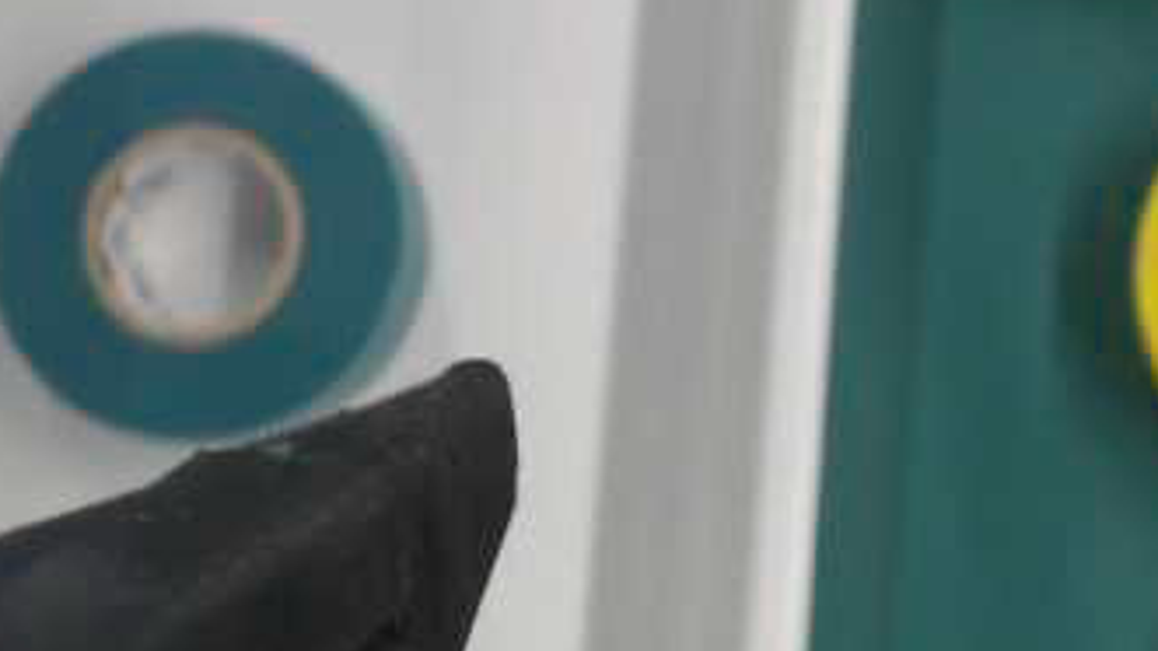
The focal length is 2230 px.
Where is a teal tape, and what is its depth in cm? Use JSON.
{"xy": [323, 337], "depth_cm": 37.7}
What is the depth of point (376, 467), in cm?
13.8
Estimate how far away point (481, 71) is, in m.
0.404
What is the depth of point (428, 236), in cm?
39.8
